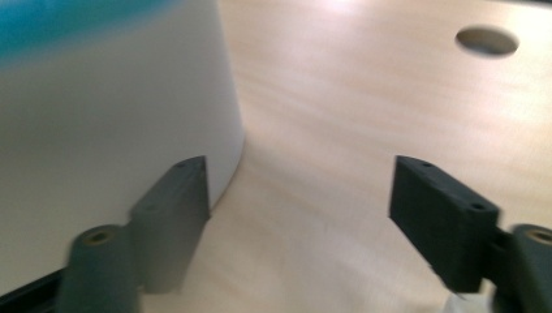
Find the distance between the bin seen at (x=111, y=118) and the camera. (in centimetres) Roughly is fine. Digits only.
10
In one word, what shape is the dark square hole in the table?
Round
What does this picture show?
Two dark gripper fingers are above a light wood-look table with a hole in it, next to a large, blurry white object with a blue-green area at the top.
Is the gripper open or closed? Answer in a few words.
It is open.
